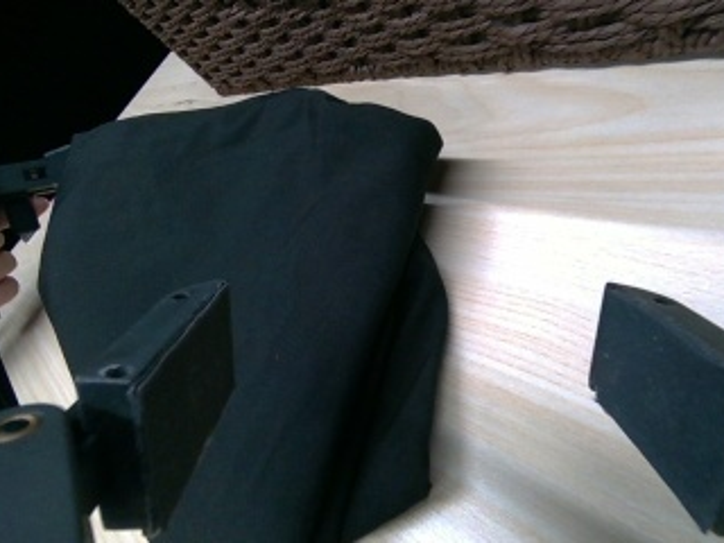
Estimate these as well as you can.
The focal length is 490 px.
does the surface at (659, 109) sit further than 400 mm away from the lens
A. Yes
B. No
B
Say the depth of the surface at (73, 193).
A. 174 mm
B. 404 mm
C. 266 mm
C
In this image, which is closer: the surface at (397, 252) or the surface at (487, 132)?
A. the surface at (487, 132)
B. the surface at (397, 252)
B
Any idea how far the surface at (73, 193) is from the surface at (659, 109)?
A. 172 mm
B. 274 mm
B
